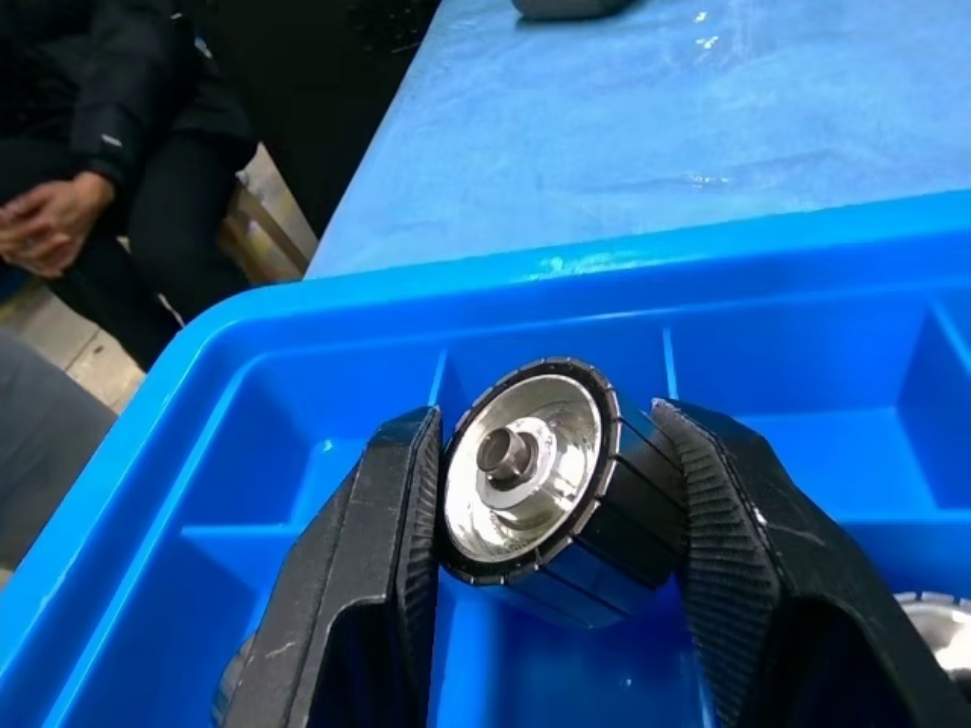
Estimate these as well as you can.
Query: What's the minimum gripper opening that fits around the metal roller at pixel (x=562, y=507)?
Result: roughly 0.038 metres
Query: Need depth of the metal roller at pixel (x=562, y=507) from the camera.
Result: roughly 0.077 metres
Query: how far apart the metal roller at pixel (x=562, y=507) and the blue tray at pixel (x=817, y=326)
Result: roughly 0.085 metres
